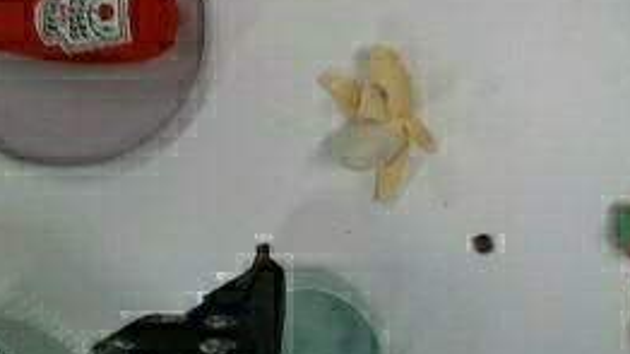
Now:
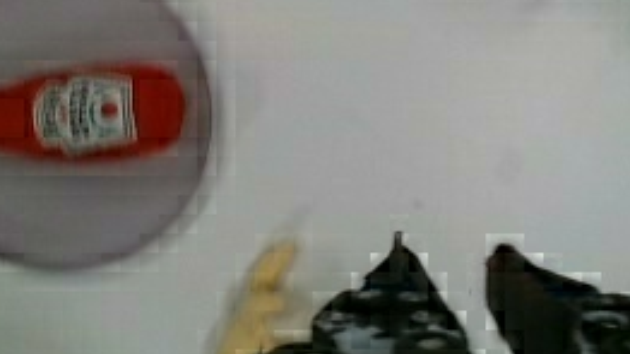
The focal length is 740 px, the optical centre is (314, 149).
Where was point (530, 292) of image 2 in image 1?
on the gripper
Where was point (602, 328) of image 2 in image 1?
on the gripper
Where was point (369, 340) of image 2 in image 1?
on the gripper
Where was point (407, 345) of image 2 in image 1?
on the gripper
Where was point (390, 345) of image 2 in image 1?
on the gripper
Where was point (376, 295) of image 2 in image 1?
on the gripper
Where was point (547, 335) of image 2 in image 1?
on the gripper
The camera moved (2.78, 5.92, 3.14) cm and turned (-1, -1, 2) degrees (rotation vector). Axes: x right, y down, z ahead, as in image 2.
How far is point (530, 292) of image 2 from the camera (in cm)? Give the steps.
Same point in image 1: it moves with the camera, so can't triangulate
Depth by eye: about 15.5 cm
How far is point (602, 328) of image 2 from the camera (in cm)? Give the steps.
Same point in image 1: it moves with the camera, so can't triangulate
Depth by eye: about 12.3 cm
